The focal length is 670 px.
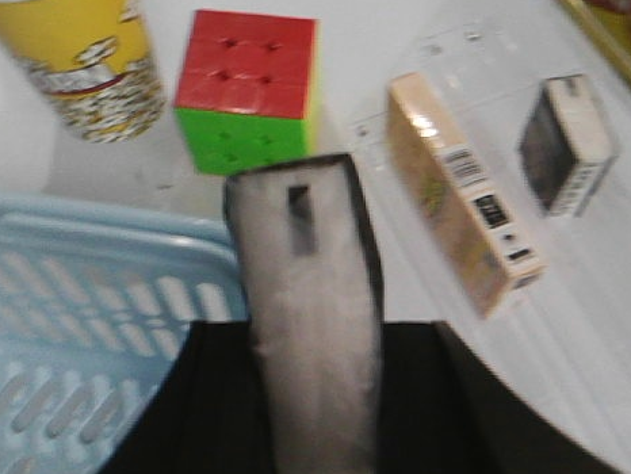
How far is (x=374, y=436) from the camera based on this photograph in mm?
100

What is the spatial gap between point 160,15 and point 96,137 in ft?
0.46

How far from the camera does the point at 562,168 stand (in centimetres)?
36.7

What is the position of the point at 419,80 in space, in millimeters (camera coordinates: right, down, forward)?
(69, -104, 441)

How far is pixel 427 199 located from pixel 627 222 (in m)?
0.15

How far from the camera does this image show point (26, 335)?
42.4 cm

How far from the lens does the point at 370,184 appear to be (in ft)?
1.66

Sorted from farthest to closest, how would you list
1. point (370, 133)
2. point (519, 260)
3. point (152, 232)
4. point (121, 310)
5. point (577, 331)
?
point (370, 133), point (577, 331), point (519, 260), point (121, 310), point (152, 232)

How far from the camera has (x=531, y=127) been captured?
15.34 inches

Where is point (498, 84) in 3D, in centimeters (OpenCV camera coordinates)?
(14.0, -11.7, 50.7)

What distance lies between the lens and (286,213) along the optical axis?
0.10 meters

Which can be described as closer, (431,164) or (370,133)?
(431,164)

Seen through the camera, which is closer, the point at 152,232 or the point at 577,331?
the point at 152,232

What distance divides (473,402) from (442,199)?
13.95 inches

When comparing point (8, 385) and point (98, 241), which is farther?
point (8, 385)

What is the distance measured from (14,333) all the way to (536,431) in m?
0.40

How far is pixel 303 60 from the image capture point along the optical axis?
444 millimetres

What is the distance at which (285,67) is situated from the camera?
17.38 inches

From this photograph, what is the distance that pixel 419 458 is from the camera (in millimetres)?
84

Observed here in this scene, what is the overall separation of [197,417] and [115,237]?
21.1cm

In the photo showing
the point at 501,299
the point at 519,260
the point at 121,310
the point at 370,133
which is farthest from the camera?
the point at 370,133

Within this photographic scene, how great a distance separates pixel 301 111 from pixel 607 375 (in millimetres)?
264

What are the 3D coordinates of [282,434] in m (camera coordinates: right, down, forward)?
(-0.005, 0.029, 0.100)
